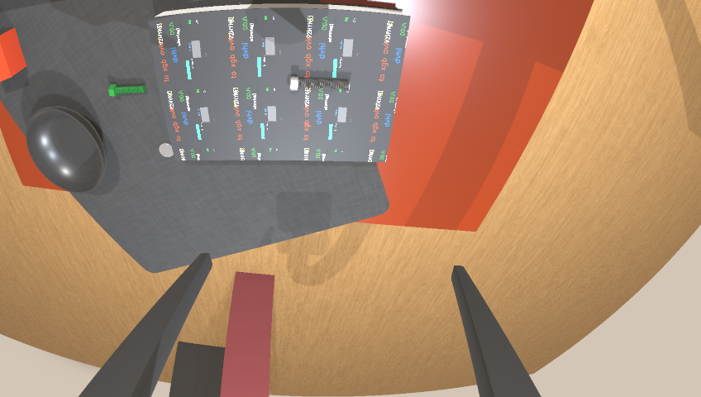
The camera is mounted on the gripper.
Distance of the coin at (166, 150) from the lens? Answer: Around 36 cm.
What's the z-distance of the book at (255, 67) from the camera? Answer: Its depth is about 28 cm.
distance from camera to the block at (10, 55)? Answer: Estimated at 22 cm.
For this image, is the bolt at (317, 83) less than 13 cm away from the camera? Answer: no
